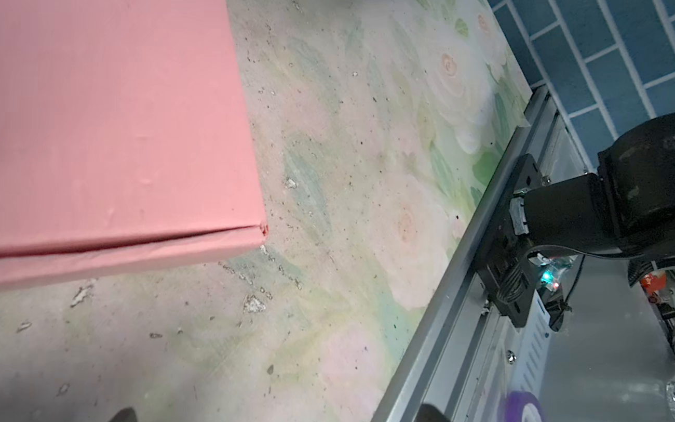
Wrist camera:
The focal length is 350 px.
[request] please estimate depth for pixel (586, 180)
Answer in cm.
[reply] About 33.7 cm.
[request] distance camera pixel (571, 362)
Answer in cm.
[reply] About 40.2 cm.
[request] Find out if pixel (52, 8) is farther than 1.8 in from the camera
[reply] Yes.
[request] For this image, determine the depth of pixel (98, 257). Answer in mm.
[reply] About 83 mm.
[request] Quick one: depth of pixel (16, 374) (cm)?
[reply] About 9.3 cm.
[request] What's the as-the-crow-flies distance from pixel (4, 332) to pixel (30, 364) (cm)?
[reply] About 1.3 cm.
